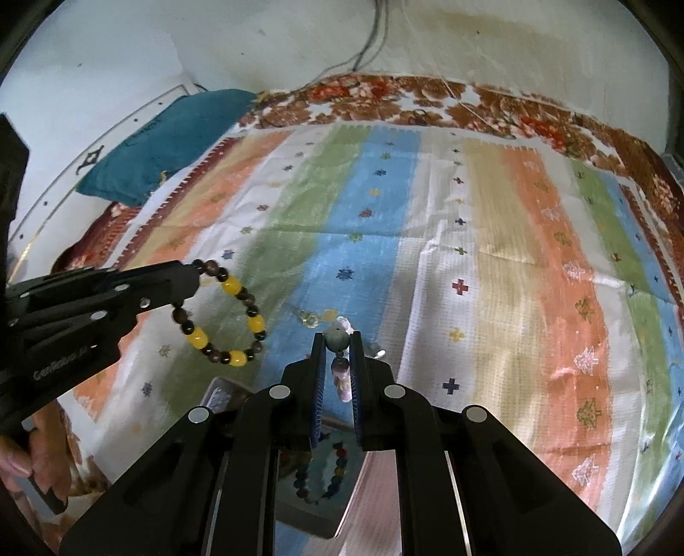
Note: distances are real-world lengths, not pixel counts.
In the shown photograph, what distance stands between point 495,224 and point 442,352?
0.712 ft

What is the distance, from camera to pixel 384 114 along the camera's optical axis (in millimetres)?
623

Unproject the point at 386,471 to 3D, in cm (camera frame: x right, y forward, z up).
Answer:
(4.0, 18.4, -16.9)

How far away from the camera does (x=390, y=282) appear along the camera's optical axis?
0.31 m

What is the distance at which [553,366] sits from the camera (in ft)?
0.68

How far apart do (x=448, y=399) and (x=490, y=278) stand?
0.510ft

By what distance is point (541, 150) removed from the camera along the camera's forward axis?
449 millimetres

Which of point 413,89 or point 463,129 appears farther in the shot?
point 413,89

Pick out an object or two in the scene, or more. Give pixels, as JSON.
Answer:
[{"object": "multicoloured bead bracelet", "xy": [324, 475]}, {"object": "yellow-and-dark beaded bracelet", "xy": [222, 316]}, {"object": "small gold ring-like trinket", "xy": [308, 317]}]

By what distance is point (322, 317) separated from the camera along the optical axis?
0.29 meters

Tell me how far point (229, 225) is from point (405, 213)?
0.29 metres

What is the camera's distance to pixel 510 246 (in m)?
0.31

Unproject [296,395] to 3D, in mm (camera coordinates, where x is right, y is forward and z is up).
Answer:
(-15, 80, -38)

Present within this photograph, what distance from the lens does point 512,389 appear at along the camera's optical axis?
0.673 ft

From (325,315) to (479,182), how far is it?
0.35 meters

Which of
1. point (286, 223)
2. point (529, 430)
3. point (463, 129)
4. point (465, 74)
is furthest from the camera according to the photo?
point (465, 74)

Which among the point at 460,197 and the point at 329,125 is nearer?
the point at 460,197

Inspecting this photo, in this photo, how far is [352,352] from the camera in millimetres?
108
